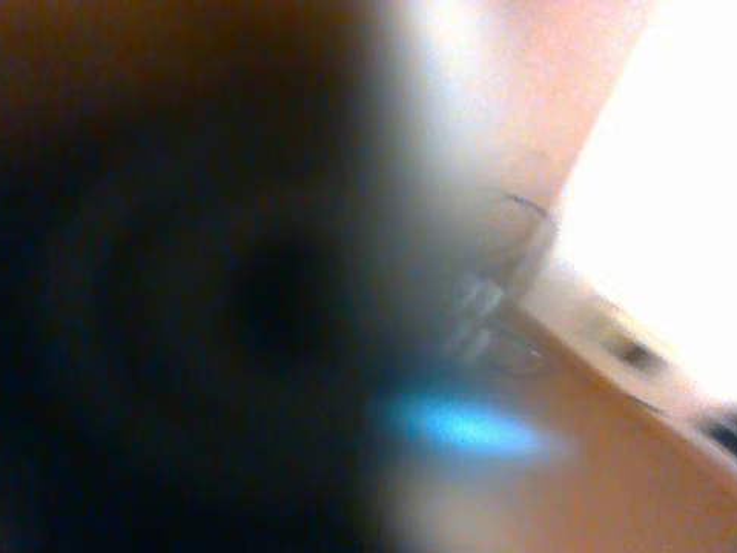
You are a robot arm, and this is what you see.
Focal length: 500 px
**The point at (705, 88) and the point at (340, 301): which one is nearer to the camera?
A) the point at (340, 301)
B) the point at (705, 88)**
A

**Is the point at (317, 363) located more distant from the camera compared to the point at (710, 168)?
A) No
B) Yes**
A

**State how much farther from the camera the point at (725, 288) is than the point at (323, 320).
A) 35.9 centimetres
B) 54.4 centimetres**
B

